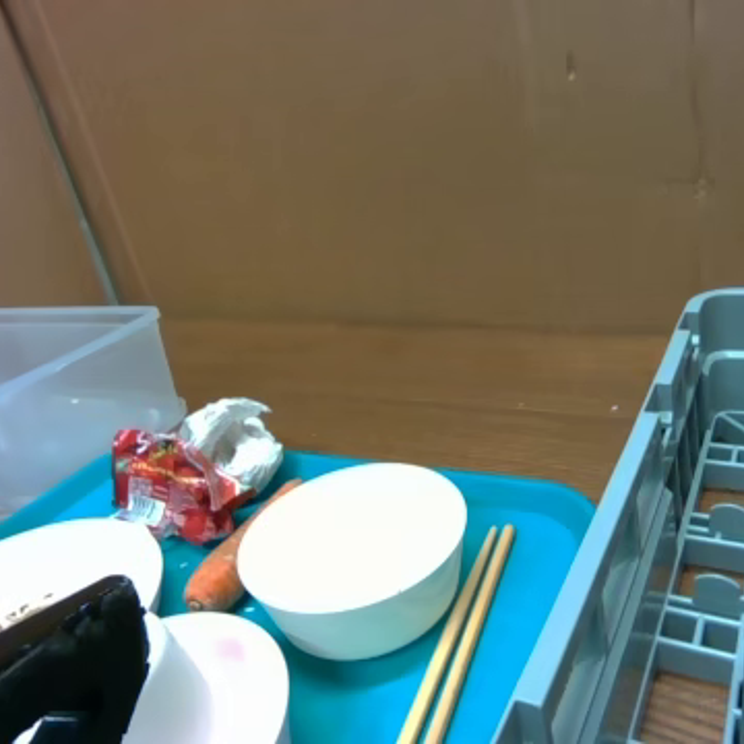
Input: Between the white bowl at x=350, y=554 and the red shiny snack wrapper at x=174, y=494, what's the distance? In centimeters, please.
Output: 17.8 cm.
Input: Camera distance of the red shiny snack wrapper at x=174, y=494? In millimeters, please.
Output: 455 mm.
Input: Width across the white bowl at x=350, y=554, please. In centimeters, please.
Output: 11.2 cm.
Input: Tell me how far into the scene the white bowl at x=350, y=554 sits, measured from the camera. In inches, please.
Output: 13.6 in.
